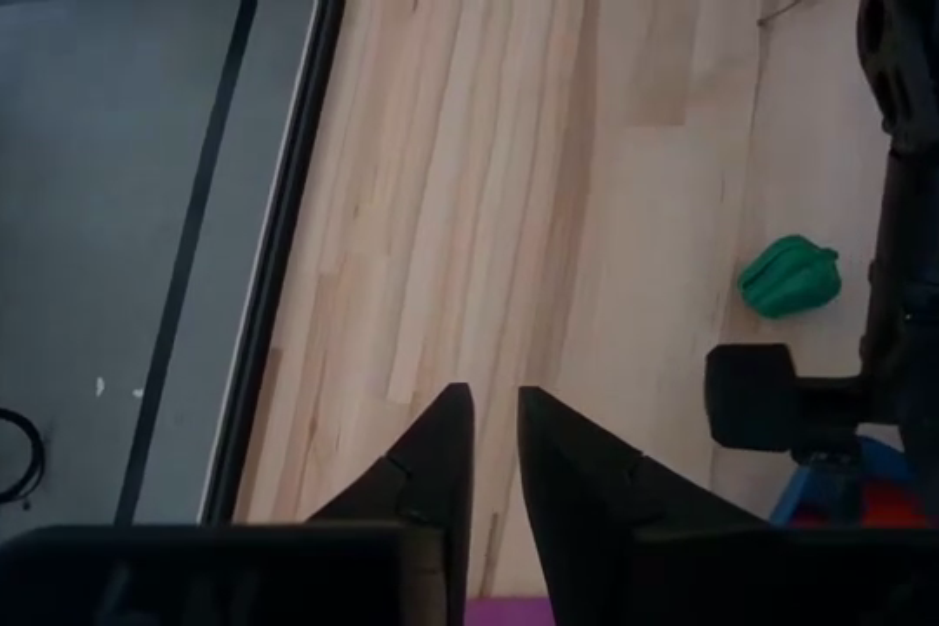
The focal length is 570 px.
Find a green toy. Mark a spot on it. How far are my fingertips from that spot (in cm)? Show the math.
Where the fingertips would meet: pixel (494, 416), depth ~ 11.0 cm
Green toy: pixel (788, 284), depth ~ 35.9 cm
Ahead = object depth - fingertip depth = 35.9 - 11.0 = 24.9 cm
Right of the fingertips ~ 21.2 cm
Down from the fingertips ~ -4.1 cm
Total distance = sqrt(ahead**2 + right**2 + down**2) = sqrt(24.9**2 + 21.2**2 + (-4.1)**2) = 33.0 cm
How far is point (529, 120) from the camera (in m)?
0.49
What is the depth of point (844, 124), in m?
0.40
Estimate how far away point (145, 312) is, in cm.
177.8
